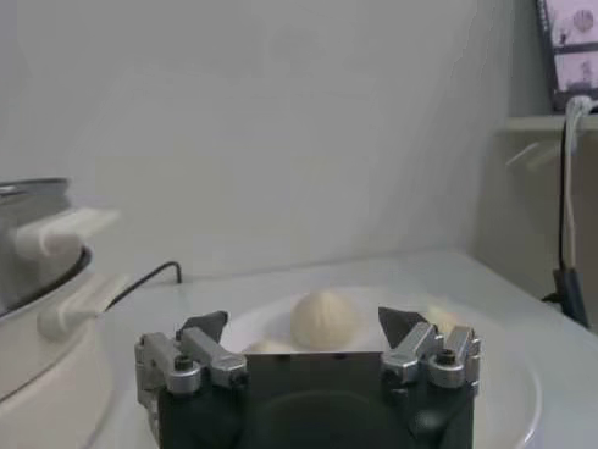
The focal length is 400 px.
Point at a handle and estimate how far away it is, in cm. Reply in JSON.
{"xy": [86, 304], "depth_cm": 29.8}
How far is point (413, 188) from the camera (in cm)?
71.7
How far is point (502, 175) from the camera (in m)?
0.730
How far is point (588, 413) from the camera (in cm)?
32.0
